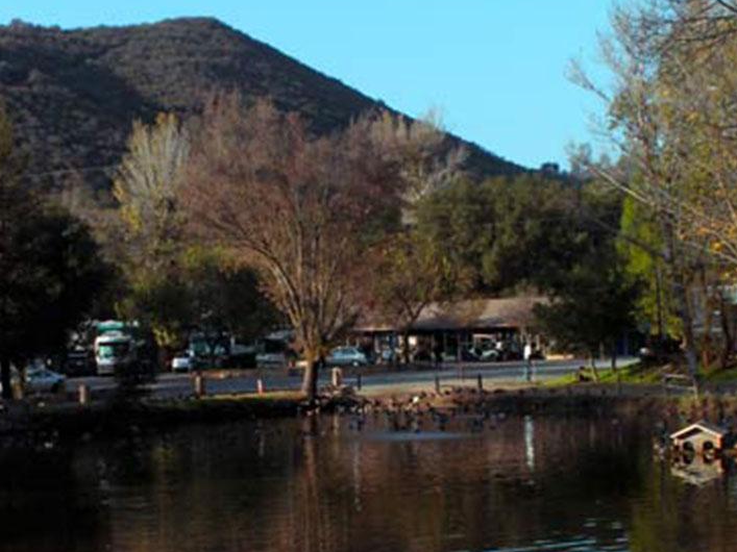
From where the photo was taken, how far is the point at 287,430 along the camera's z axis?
50522 mm

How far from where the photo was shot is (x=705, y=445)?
3574 cm

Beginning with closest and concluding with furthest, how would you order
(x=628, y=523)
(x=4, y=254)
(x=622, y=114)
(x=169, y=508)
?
(x=628, y=523)
(x=169, y=508)
(x=622, y=114)
(x=4, y=254)

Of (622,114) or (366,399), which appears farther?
(366,399)

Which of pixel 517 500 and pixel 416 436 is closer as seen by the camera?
pixel 517 500

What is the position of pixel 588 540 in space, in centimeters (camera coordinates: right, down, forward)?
(341, 410, 2308)

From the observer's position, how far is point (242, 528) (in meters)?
26.2

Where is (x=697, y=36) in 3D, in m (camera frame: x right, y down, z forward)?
(3.68, -2.68, 16.61)

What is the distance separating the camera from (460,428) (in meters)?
48.0

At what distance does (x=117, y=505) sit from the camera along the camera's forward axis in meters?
30.4

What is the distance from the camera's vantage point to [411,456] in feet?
127

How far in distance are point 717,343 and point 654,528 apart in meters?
37.0

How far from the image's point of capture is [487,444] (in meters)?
42.0

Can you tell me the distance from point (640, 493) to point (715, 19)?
14.5 m

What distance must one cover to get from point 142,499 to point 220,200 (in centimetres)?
2734

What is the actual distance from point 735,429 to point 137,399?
25.4 metres

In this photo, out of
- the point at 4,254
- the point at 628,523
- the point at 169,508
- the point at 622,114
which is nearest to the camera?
the point at 628,523

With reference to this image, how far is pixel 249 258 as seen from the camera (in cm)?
6067

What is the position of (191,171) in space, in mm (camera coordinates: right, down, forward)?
(-7215, -4265, 60307)

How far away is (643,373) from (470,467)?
2563cm

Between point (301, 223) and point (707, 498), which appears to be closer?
point (707, 498)

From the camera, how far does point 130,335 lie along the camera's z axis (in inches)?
2994

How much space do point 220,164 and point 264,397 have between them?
9589 mm
